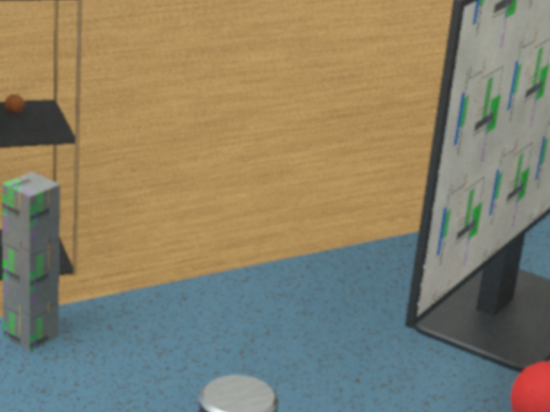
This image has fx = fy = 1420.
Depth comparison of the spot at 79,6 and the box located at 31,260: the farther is the spot at 79,6.
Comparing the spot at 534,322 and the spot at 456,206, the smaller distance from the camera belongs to the spot at 456,206.
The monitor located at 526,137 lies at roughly 1.56 metres from the camera.
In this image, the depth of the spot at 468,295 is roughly 1.74 metres.
